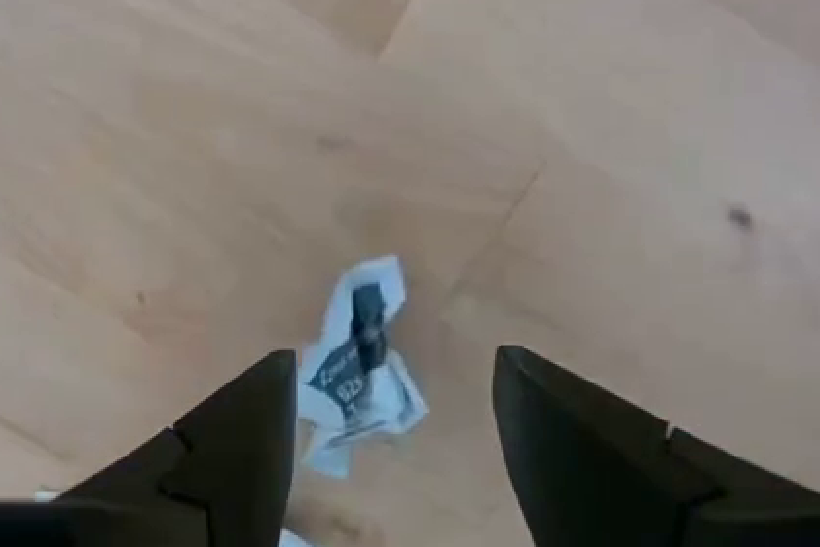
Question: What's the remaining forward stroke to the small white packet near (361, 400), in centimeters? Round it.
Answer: 4 cm

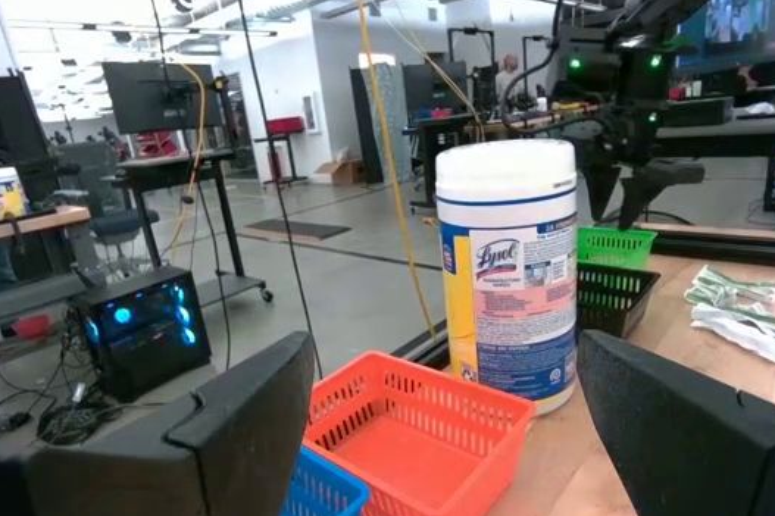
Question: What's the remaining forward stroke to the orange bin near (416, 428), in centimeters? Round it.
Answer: 22 cm

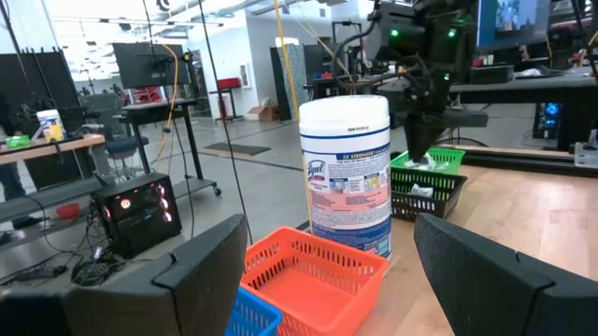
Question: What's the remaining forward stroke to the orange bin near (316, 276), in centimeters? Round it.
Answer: 21 cm

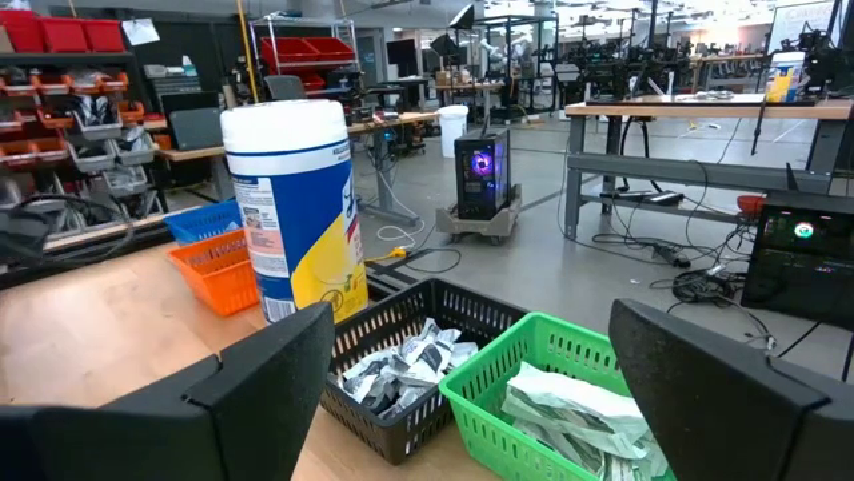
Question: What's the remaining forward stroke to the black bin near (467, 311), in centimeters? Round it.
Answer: 24 cm

